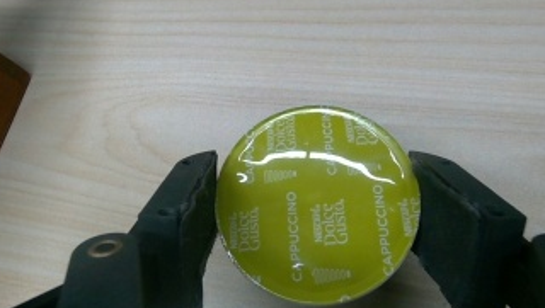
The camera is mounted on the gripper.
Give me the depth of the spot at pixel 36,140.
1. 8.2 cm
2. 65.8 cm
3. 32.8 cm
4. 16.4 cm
4
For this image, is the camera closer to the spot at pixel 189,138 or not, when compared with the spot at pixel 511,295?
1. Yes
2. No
2
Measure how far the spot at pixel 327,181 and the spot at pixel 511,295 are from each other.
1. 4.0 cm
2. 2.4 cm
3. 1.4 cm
1
